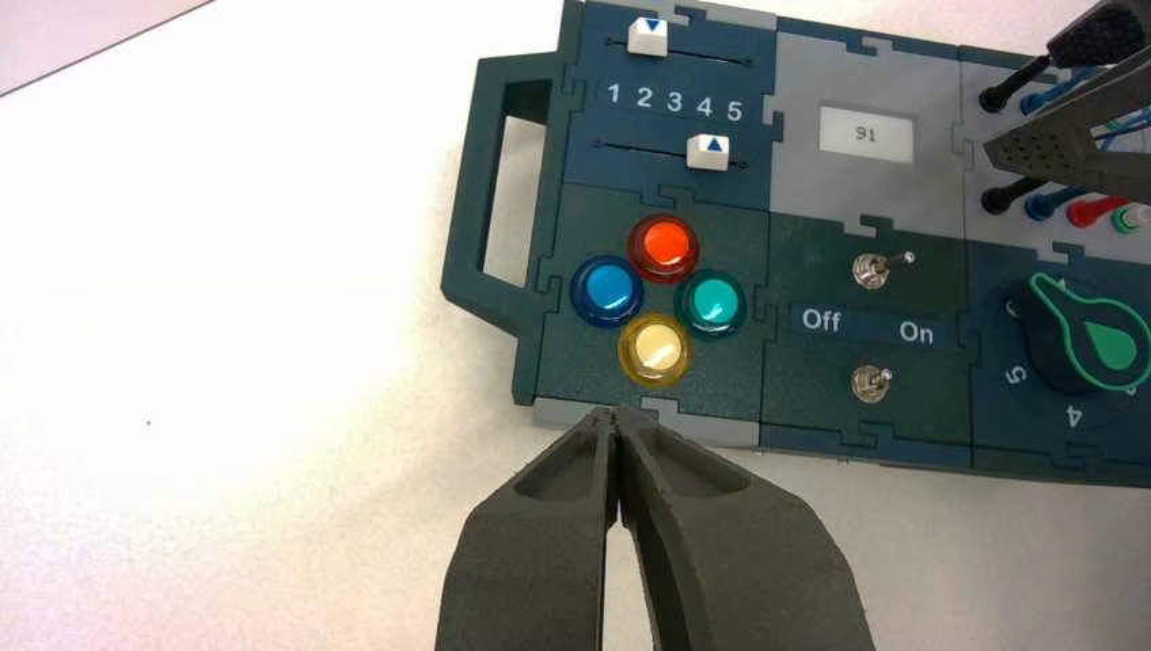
The real width of the yellow button located at (653, 339) is roughly 0.032 m.
The estimated depth of the yellow button located at (653, 339) from the camera is 0.252 m.
